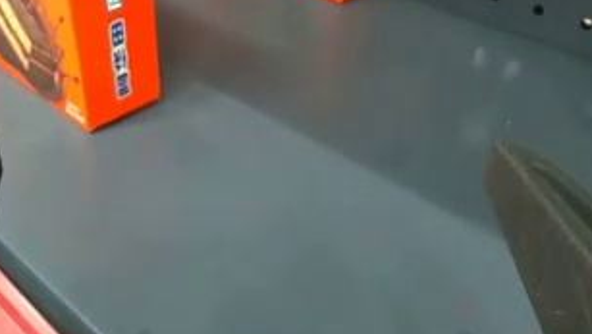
the surface at x=436, y=250 depth from viewpoint - 26.6cm
the surface at x=365, y=215 range from camera - 27.6cm
3D distance between the surface at x=359, y=273 and the surface at x=429, y=211 - 5.0cm
the surface at x=365, y=215 distance from the surface at x=390, y=253 - 2.2cm
the surface at x=386, y=271 z-depth - 25.4cm
